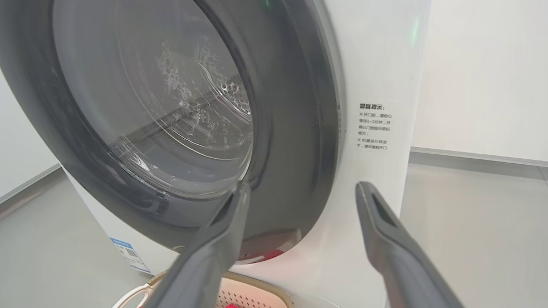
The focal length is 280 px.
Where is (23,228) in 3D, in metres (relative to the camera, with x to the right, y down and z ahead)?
(-0.765, 0.228, 0.841)

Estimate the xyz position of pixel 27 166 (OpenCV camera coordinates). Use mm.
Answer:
(-780, 39, 881)

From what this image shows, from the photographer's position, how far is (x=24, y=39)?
30.3 centimetres

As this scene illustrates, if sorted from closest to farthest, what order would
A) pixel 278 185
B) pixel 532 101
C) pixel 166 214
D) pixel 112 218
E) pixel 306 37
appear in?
1. pixel 306 37
2. pixel 278 185
3. pixel 166 214
4. pixel 112 218
5. pixel 532 101

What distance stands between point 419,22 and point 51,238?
991 millimetres

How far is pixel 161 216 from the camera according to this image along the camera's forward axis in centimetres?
38.2

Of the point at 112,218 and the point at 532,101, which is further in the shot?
the point at 532,101

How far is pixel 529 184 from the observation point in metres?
0.722

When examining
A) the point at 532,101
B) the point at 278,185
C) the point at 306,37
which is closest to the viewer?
the point at 306,37

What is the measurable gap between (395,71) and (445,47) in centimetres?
60.7

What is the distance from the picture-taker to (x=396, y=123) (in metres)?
0.223

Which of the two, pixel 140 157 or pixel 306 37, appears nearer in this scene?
pixel 306 37

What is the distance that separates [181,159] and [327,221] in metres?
0.224

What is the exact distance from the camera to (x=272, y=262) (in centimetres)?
39.9

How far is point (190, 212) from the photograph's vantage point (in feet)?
1.211

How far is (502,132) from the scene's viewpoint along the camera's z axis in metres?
0.715

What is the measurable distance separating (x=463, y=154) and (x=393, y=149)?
728 mm

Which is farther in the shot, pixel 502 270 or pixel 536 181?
pixel 536 181

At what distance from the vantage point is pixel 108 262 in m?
0.667

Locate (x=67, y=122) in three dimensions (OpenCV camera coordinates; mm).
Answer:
(-266, -40, 362)

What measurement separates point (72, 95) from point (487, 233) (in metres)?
0.844

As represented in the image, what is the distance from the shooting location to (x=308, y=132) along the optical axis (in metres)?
0.228

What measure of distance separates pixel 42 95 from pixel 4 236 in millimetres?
788
